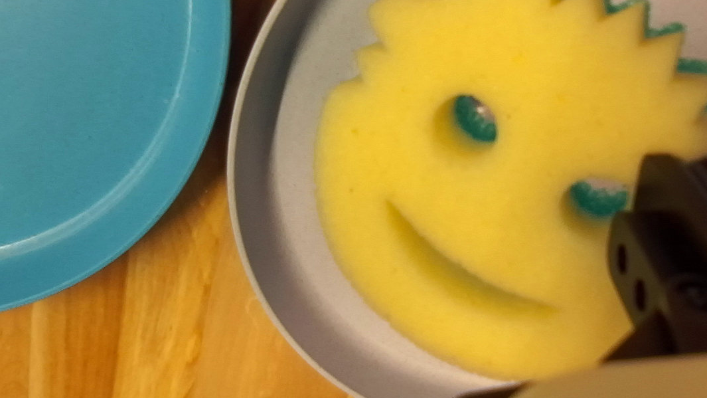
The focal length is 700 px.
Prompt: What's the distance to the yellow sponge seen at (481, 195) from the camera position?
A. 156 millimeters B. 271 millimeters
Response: A. 156 millimeters

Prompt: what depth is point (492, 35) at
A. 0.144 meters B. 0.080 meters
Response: A. 0.144 meters

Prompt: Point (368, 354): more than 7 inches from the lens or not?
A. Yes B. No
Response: A. Yes

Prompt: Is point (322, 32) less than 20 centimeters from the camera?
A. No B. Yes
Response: A. No

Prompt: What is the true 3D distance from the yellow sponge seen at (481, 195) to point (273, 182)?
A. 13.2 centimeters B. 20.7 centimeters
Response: A. 13.2 centimeters

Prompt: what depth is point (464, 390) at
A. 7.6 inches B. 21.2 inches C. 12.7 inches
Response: C. 12.7 inches

